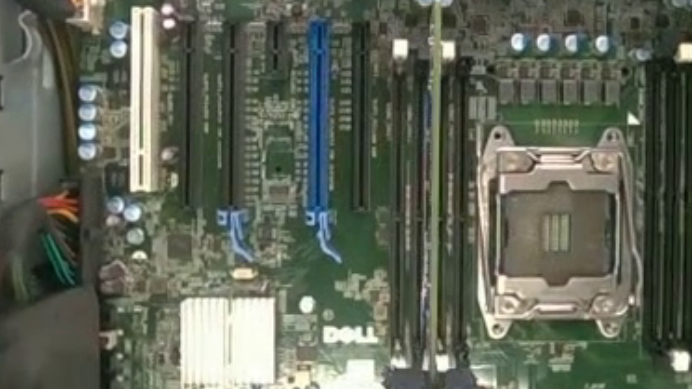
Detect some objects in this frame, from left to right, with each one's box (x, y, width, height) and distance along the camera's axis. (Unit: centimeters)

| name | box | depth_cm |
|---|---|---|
| white PCI slot | [128, 7, 32, 185] | 34.0 |
| black RAM slot | [179, 22, 26, 188] | 34.9 |
| black RAM slot | [220, 22, 26, 188] | 34.6 |
| black RAM slot | [266, 19, 22, 57] | 34.8 |
| blue PCIe slot | [305, 19, 37, 243] | 34.9 |
| black RAM slot | [352, 22, 20, 190] | 35.0 |
| black RAM slot | [389, 63, 24, 300] | 35.5 |
| black RAM slot | [406, 60, 24, 307] | 35.6 |
| black RAM slot | [445, 58, 29, 309] | 35.5 |
| black RAM slot | [642, 63, 24, 289] | 36.0 |

